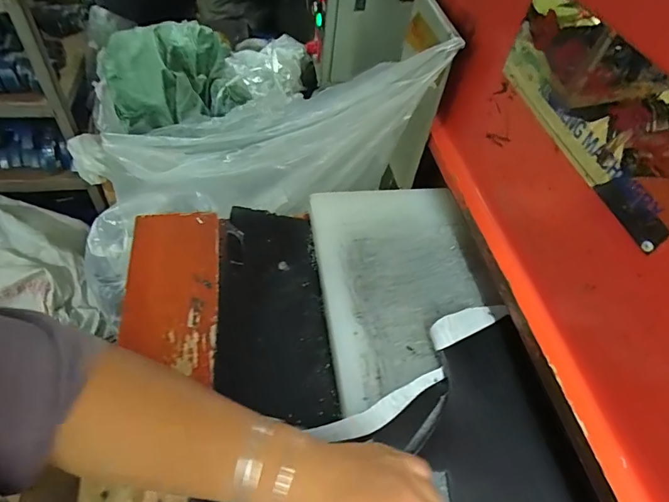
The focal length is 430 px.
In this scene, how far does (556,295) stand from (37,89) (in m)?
1.25

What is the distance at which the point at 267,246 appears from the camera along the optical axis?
584mm

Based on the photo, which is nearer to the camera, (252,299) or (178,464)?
(178,464)

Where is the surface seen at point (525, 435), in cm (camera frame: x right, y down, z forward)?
(20.4, 19.7, 45.6)

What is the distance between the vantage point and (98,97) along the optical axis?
113.7 centimetres

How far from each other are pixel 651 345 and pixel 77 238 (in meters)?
1.49

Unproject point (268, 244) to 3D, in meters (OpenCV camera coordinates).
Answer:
(-0.091, -0.009, 0.586)

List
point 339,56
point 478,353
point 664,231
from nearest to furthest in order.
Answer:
point 664,231 < point 478,353 < point 339,56

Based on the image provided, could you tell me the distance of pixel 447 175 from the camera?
62.8 centimetres

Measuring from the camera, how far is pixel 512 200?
50.1cm

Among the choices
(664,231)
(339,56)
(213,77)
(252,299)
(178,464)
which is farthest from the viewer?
(213,77)

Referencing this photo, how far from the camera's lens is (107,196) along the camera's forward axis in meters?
1.25

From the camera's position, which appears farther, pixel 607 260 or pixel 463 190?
pixel 463 190

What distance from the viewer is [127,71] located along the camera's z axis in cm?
103.5

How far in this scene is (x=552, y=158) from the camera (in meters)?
0.44

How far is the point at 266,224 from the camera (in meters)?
0.60

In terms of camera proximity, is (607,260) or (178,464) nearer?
(178,464)

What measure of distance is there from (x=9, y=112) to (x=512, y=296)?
122.7 centimetres

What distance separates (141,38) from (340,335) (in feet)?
3.08

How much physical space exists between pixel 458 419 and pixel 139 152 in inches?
27.30

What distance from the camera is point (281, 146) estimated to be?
26.41 inches

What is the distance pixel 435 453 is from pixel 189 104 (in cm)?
102.8

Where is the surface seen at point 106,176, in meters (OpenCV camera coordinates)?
(-0.592, -0.194, 1.109)
